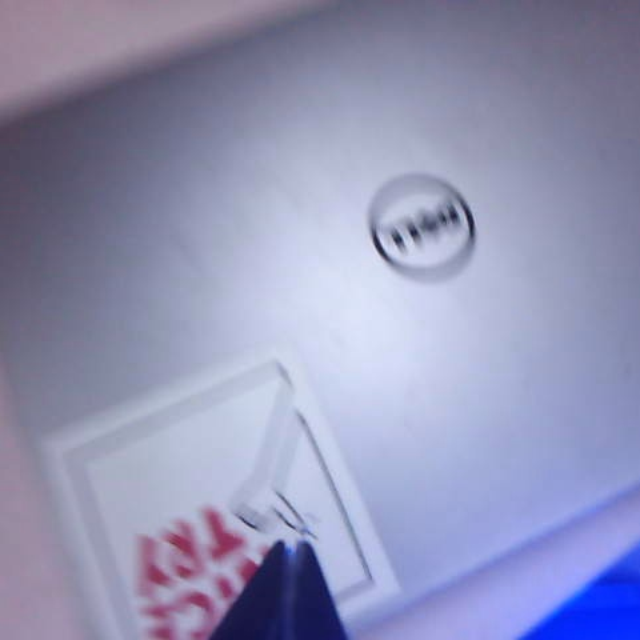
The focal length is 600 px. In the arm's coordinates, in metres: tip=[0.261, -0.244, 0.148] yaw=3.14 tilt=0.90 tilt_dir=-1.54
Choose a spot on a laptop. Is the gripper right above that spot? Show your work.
Laptop: at (383, 283)
Spot straight below the gripper: (331, 568)
Offset right in the image ≈ 0.016 m
Offset up in the image ≈ 0.096 m
Image right, in the arm's axes = (cos(yaw), sin(yaw)) = (cos(3.14), sin(3.14)) = (-1.000, 0.002)
Image up, in the arm's axes = (-sin(yaw), cos(yaw)) = (-0.002, -1.000)
Move = offset right * image right + offset up * image up = 0.016 * (-1.000, 0.002) + 0.096 * (-0.002, -1.000) = (-0.016, -0.096) m
Goal = tip + move = (0.261, -0.244) + (-0.016, -0.096) = (0.245, -0.340) m
Length of the move = sqrt((-0.016)^2 + (-0.096)^2) = 0.097 m
Lined up (within 0.02 m)? 0.097 >= 0.02, so no
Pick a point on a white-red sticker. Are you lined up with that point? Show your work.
White-red sticker: at (178, 486)
Spot straight below the gripper: (331, 568)
Offset right in the image ≈ -0.051 m
Offset up in the image ≈ 0.023 m
Image right, in the arm's axes = (cos(yaw), sin(yaw)) = (cos(3.14), sin(3.14)) = (-1.000, 0.002)
Image up, in the arm's axes = (-sin(yaw), cos(yaw)) = (-0.002, -1.000)
Move = offset right * image right + offset up * image up = -0.051 * (-1.000, 0.002) + 0.023 * (-0.002, -1.000) = (0.051, -0.023) m
Goal = tip + move = (0.261, -0.244) + (0.051, -0.023) = (0.312, -0.267) m
Length of the move = sqrt(0.051^2 + (-0.023)^2) = 0.056 m
Lined up (within 0.02 m)? 0.056 >= 0.02, so no
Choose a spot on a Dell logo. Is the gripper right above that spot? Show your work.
Dell logo: at (422, 220)
Spot straight below the gripper: (331, 568)
Offset right in the image ≈ 0.030 m
Offset up in the image ≈ 0.121 m
Image right, in the arm's axes = (cos(yaw), sin(yaw)) = (cos(3.14), sin(3.14)) = (-1.000, 0.002)
Image up, in the arm's axes = (-sin(yaw), cos(yaw)) = (-0.002, -1.000)
Move = offset right * image right + offset up * image up = 0.030 * (-1.000, 0.002) + 0.121 * (-0.002, -1.000) = (-0.030, -0.121) m
Goal = tip + move = (0.261, -0.244) + (-0.030, -0.121) = (0.231, -0.365) m
Length of the move = sqrt((-0.030)^2 + (-0.121)^2) = 0.125 m
Lined up (within 0.02 m)? 0.125 >= 0.02, so no
